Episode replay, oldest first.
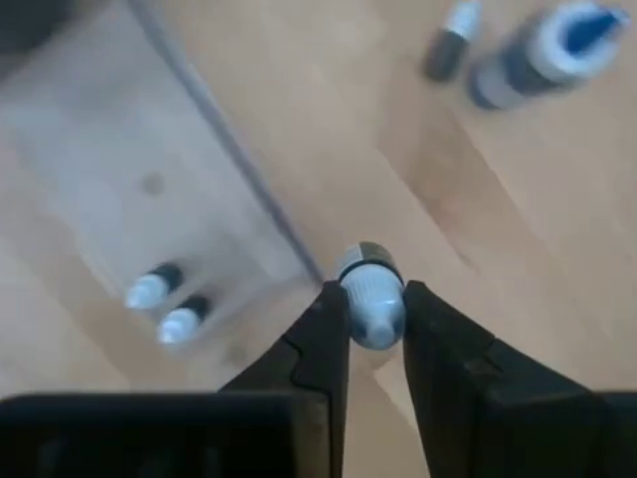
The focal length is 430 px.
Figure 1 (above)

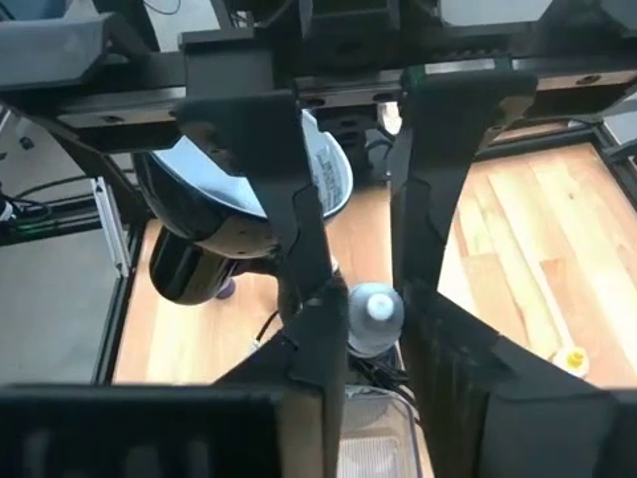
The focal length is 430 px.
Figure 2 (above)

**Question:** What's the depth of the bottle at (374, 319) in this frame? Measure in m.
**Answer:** 0.104

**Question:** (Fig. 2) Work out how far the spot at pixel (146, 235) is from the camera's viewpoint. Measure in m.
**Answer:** 0.714

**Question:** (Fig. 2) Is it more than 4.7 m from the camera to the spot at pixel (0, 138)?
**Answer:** no

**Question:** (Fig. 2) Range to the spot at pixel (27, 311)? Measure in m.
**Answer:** 1.821

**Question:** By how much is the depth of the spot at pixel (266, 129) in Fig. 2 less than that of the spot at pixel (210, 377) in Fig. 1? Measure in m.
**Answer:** 0.178

